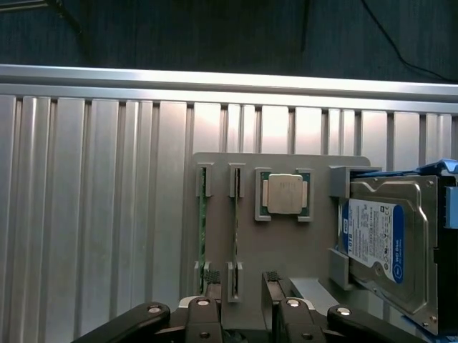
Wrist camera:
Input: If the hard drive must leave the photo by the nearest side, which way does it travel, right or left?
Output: Right.
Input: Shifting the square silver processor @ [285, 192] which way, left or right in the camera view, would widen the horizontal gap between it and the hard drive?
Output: Left.
